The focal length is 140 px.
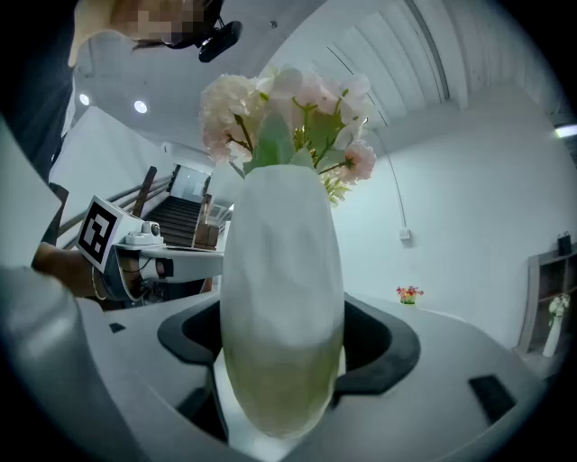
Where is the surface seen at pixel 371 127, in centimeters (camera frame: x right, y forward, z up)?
(91.2, 116.3, 112.1)

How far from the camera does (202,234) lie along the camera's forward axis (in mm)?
829

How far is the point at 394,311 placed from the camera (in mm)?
58

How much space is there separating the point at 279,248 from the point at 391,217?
4.307ft

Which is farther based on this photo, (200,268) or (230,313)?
(200,268)

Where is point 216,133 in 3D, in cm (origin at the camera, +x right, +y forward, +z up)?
(-5.6, 8.5, 7.3)

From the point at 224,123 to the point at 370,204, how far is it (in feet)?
4.609

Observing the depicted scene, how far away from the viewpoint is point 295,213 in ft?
0.216

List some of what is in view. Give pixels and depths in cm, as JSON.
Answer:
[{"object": "white vase", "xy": [280, 299], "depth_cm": 5.9}]

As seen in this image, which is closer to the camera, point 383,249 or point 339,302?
point 339,302

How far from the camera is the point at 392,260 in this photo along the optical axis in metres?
0.962

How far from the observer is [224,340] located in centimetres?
6.5

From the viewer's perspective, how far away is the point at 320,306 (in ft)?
0.203

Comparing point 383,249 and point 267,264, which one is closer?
point 267,264

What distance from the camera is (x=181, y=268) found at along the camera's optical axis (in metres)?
0.113

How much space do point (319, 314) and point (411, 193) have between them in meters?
1.345

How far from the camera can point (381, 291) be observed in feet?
3.206

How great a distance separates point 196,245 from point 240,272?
0.946m
